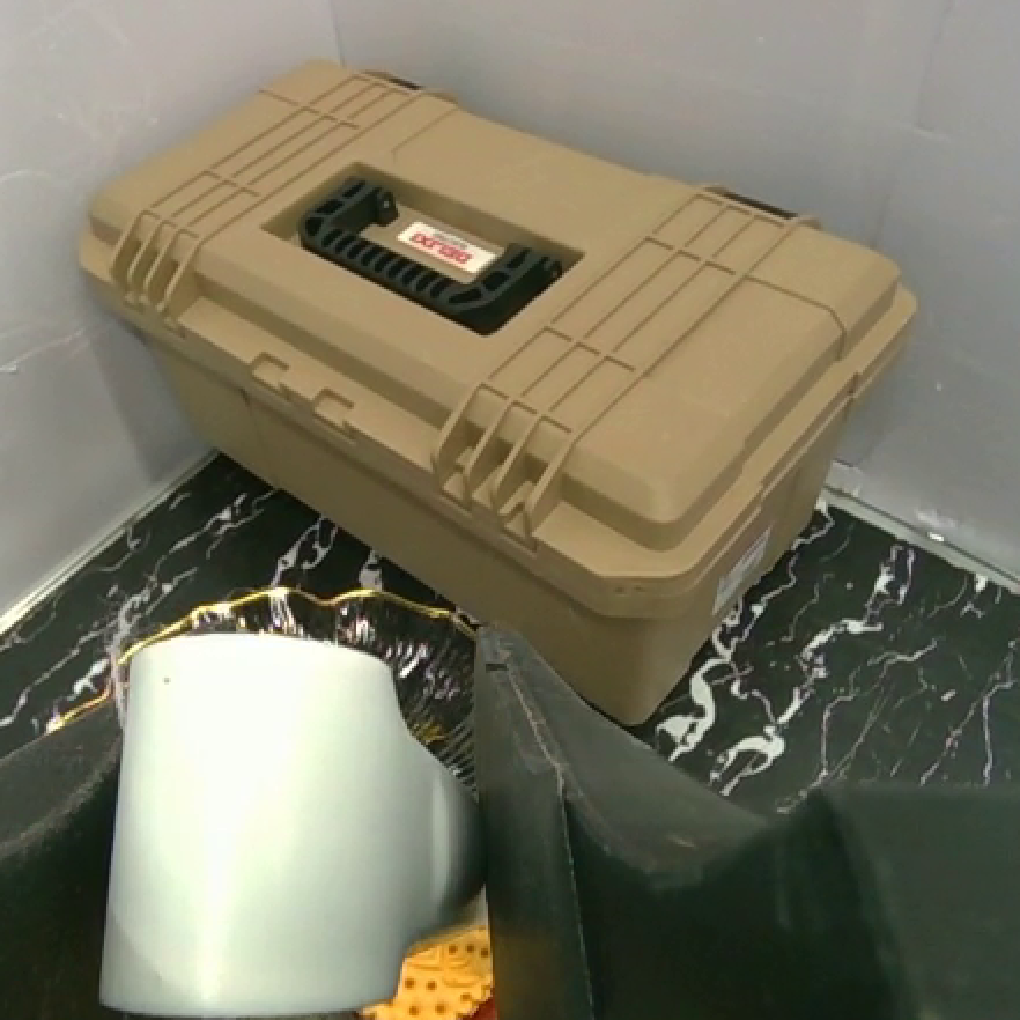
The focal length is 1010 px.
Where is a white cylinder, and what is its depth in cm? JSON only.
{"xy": [297, 852], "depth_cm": 9.5}
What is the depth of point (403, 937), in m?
0.103
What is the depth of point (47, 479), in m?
0.724
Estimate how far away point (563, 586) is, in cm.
45.6
